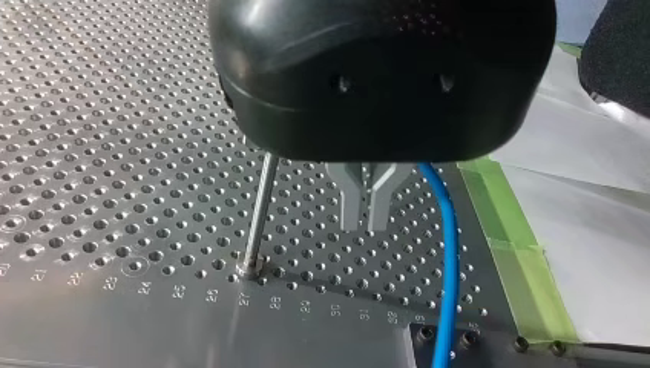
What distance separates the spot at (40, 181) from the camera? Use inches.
12.9 inches
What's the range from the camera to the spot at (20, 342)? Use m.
0.244 meters
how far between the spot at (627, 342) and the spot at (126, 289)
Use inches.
14.1 inches
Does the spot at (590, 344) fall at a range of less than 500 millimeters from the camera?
yes
